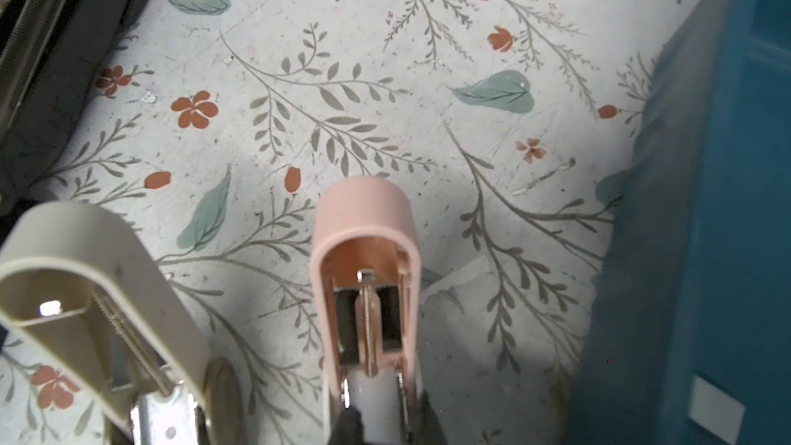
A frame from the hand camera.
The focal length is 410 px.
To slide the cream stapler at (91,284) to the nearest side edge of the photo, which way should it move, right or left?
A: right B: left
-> B
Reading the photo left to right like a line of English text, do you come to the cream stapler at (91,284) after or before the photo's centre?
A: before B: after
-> A
